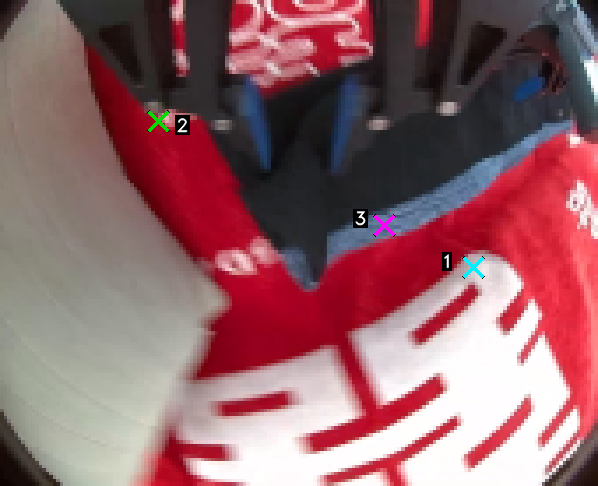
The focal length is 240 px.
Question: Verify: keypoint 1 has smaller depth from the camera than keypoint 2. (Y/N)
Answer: N

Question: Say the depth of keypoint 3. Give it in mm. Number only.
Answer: 206

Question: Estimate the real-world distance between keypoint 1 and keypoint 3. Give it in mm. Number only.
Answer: 114

